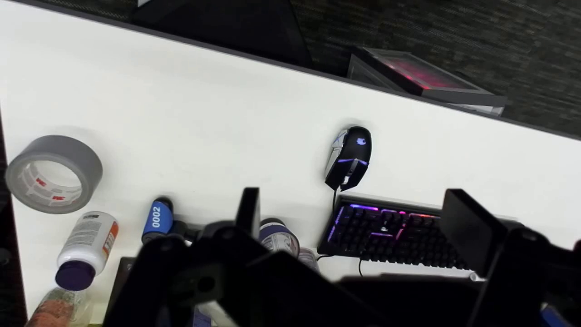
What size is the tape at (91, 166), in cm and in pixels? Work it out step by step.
Physical span ≈ 11.3 cm
Edges: (34, 209), (73, 138)
Span in pixels = √((73 - 34)² + (209 - 138)²) = 81 px
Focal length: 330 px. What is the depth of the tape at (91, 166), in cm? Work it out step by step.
Depth = focal length · physical span / span in pixels = 330 · 11.3 / 81 = 46.0 cm
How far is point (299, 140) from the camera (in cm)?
52.9
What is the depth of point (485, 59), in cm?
144.4
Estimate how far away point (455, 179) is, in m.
0.63
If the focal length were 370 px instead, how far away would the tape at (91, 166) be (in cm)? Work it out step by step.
Depth = focal length · physical span / span in pixels = 370 · 11.3 / 81 = 51.6 cm
